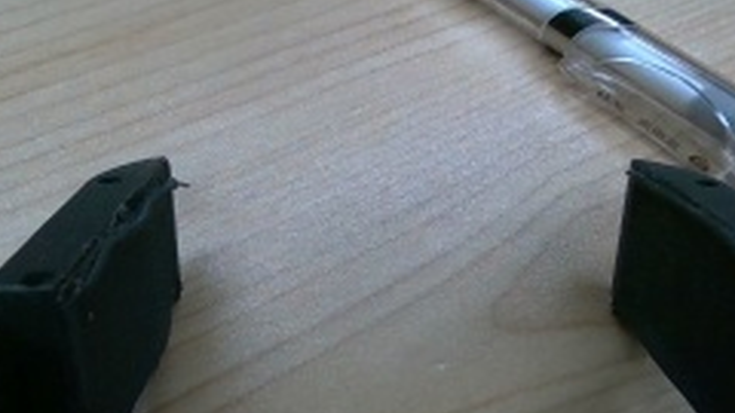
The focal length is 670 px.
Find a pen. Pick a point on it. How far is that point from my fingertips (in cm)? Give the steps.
Where the fingertips would meet: pixel (390, 209), depth ≈ 11.4 cm
Pen: pixel (705, 120), depth ≈ 11.4 cm
Ahead = object depth - fingertip depth = 11.4 - 11.4 = 0.0 cm
Right of the fingertips ≈ 5.4 cm
Down from the fingertips ≈ -1.5 cm
Distance = √(ahead² + right² + down²) = √(0.0² + 5.4² + (-1.5)²) = 5.6 cm
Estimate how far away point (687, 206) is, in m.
0.076
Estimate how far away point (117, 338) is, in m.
0.072
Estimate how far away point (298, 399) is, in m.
0.097
